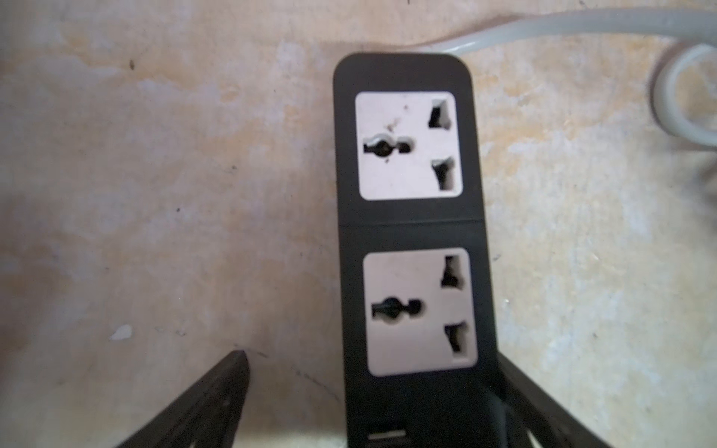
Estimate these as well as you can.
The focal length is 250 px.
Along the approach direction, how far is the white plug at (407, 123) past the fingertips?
28 mm
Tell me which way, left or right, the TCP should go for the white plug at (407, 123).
Right
